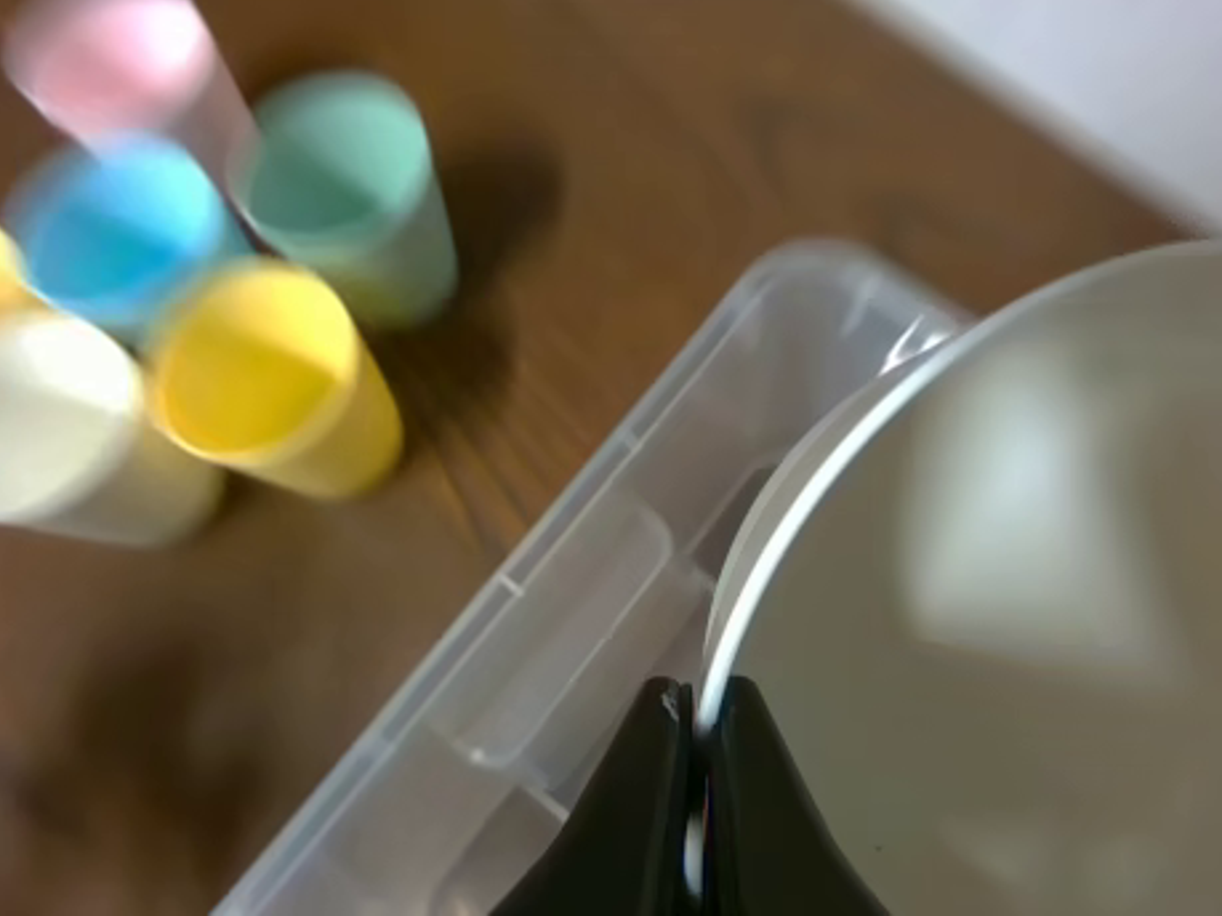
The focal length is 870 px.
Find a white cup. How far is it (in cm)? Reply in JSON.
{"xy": [33, 448], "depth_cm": 30.1}
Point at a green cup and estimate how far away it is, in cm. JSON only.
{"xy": [334, 179], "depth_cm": 36.2}
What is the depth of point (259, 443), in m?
0.334
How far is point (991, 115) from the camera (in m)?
0.441
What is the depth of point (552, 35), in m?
0.467
